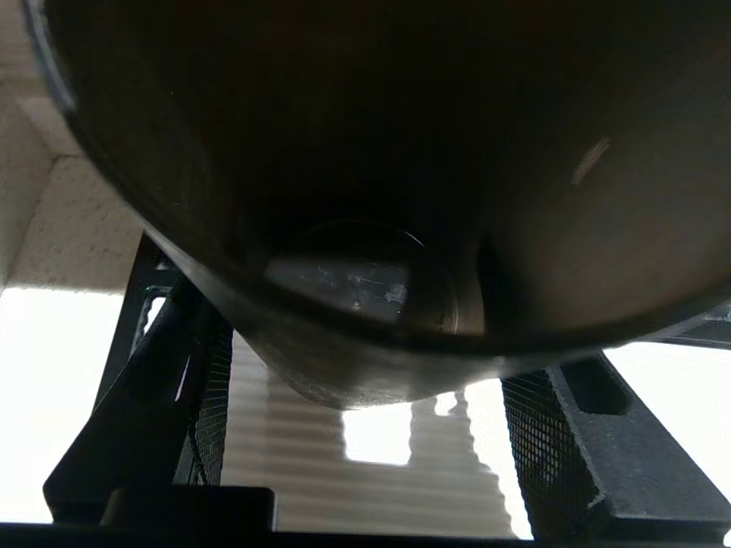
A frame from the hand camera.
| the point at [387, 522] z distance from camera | 0.192 meters |
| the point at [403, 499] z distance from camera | 0.192 meters |
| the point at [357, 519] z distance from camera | 0.191 meters |
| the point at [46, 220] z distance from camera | 0.239 meters |
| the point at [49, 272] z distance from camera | 0.226 meters |
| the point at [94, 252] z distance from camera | 0.233 meters |
